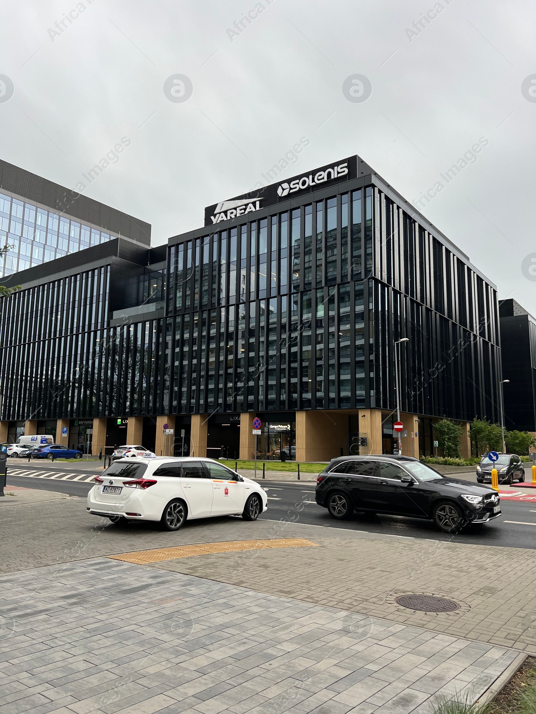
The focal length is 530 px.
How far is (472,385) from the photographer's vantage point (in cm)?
6675

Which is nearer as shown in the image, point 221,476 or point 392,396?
point 221,476

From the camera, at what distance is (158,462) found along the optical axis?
36.9 feet

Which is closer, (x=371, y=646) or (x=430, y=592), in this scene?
(x=371, y=646)

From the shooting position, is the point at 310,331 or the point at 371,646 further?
the point at 310,331

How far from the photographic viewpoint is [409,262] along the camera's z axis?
2035 inches

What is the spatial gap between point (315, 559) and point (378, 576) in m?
1.36

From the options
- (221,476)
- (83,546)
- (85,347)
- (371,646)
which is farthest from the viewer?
(85,347)

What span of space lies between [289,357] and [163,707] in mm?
45318

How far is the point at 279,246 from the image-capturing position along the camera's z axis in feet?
168

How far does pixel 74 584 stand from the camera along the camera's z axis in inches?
264

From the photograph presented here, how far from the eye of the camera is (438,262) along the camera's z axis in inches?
2330

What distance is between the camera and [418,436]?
53594mm

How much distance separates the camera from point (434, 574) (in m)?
7.71

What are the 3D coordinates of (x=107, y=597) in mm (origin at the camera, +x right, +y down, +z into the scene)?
(-1877, 2807, 6168)

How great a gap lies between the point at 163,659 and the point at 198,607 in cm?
151

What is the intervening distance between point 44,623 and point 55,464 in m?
42.7

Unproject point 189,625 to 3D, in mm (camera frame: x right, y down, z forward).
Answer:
(-769, 2625, 5164)

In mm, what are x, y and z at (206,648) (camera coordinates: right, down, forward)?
(-533, 2513, 4551)

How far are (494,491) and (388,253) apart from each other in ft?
125

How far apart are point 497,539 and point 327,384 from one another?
34.9 m

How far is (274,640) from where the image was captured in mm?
4746

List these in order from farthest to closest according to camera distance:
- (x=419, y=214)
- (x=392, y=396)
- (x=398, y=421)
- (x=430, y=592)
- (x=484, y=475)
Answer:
(x=419, y=214) > (x=392, y=396) > (x=398, y=421) > (x=484, y=475) > (x=430, y=592)
